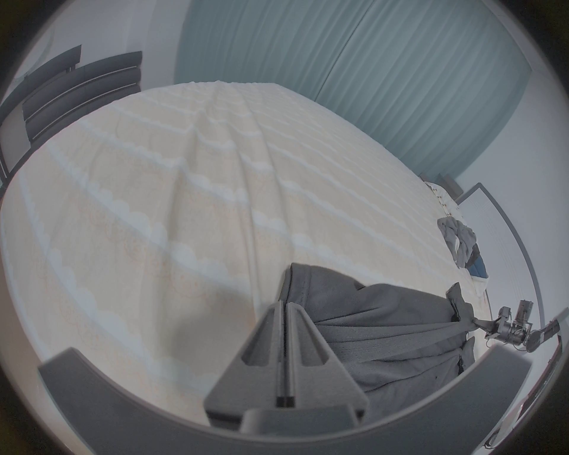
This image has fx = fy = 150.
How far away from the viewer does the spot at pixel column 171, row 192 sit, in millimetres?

About 126 millimetres from the camera.

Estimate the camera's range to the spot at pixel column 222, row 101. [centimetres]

Estimated at 30.8 centimetres.

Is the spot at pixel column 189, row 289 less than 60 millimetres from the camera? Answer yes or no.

No

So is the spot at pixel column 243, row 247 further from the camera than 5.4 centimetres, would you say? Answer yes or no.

Yes

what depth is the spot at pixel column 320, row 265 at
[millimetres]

The camera is 154 millimetres from the spot at pixel column 320, row 265.

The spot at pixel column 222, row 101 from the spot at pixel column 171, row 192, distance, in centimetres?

I get 34.2 centimetres.

